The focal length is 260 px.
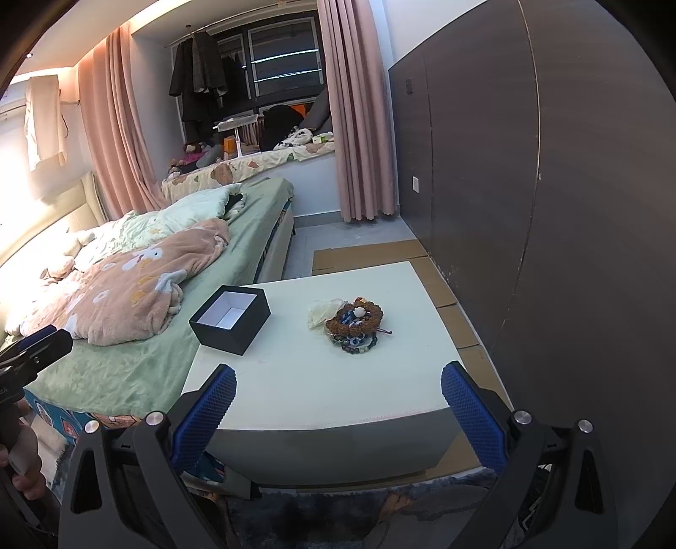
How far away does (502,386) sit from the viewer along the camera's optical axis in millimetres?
717

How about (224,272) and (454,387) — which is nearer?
(454,387)

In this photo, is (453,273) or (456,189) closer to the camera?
(456,189)

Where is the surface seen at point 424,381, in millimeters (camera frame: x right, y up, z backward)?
(120, -128, -330)

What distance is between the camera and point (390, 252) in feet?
5.130

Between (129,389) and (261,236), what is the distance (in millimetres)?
794

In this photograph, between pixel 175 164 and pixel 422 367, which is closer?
pixel 422 367

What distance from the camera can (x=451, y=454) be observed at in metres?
0.579

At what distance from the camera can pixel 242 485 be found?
485mm

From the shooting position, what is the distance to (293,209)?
2.000m

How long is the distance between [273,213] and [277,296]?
85.8cm

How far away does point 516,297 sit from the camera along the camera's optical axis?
65.1 centimetres

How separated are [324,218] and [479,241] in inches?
55.63

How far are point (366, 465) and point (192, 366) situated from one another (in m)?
0.370

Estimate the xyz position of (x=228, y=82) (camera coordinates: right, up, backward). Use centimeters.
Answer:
(-120.7, 227.7, -199.5)

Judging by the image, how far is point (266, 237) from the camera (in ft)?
3.552

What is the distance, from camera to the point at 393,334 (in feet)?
1.363
